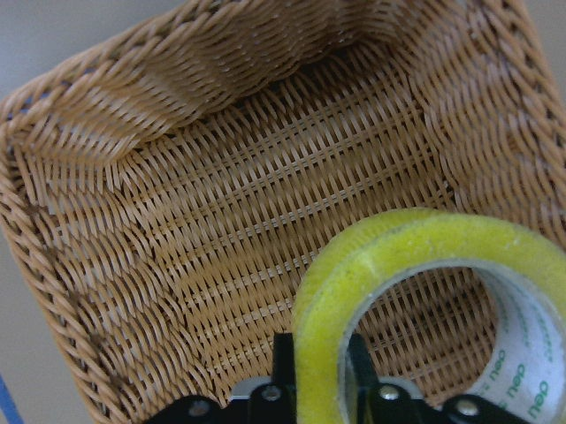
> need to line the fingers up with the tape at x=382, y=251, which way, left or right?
right
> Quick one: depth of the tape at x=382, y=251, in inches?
approximately 4.9 inches
